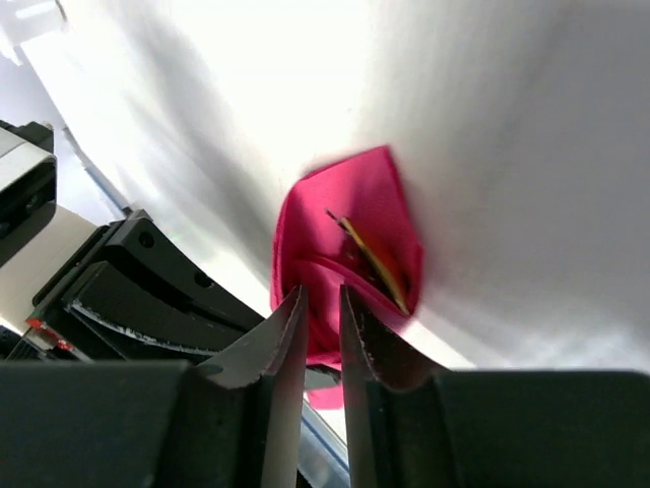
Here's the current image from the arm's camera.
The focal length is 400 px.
<question>What's the depth to pixel (x=347, y=180)? Report lengths in centimeters. A rough figure will do. Format: JSON</question>
<answer>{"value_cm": 13}</answer>
<question>So how far away from us is pixel (x=294, y=170) in this picture? Report lengths in centimeters. A rough figure will do. Format: JSON</question>
<answer>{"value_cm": 17}</answer>
<question>So which is further, pixel (x=284, y=285) or pixel (x=527, y=142)? Format: JSON</question>
<answer>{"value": "pixel (x=284, y=285)"}</answer>
<question>Straight-line distance, pixel (x=62, y=245) to pixel (x=347, y=180)? Report lengths in centimeters. A rough figure will do. Format: JSON</question>
<answer>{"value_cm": 13}</answer>
<question>From where this photo was taken, how far away is pixel (x=273, y=105)? Report lengths in centimeters. A rough figure will do. Format: JSON</question>
<answer>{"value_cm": 15}</answer>
<question>From where this photo was taken, how far away is pixel (x=62, y=245)? Report lengths in centimeters. A rough figure will do. Format: JSON</question>
<answer>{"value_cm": 17}</answer>
<question>I want to know how far pixel (x=96, y=220) is from the camera. Report lengths in centimeters. A rough figure will do. Format: JSON</question>
<answer>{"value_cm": 75}</answer>
<question>what's the real distance pixel (x=273, y=105) to pixel (x=284, y=285)
Report lengths in centimeters. A rough figure will do. Format: JSON</question>
<answer>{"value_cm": 7}</answer>
